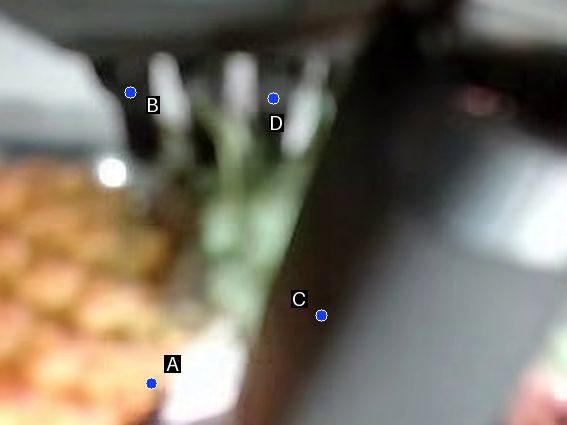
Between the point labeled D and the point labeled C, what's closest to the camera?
point labeled C
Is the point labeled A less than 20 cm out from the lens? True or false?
True
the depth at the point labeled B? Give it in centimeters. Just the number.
12.5
